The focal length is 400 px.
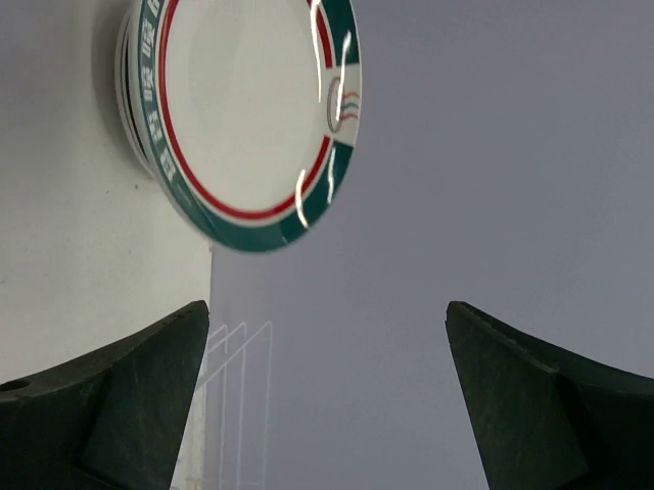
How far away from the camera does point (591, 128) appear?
533 millimetres

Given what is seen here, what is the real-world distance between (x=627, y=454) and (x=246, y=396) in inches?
26.11

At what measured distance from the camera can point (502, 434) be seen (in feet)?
0.337

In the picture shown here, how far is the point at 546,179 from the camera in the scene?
0.558 m

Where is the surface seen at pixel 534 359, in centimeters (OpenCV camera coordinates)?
(4.5, 2.5, 8.7)

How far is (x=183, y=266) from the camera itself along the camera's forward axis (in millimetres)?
551

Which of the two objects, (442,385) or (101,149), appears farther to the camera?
(442,385)

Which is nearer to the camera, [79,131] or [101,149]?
[79,131]

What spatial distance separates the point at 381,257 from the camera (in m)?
0.616

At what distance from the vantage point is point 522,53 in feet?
1.822

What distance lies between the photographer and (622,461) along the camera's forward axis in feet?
0.204

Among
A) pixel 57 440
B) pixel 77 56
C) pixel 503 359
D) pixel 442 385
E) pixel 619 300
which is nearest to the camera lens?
pixel 57 440

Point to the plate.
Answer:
[245,112]

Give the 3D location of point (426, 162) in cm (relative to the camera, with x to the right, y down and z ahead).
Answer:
(14.0, -12.6, 59.5)

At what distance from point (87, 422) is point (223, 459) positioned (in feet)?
2.286

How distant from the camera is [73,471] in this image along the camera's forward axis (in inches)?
2.80

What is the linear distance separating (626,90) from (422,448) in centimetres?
58.5

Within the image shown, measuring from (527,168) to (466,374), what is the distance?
20.49 inches
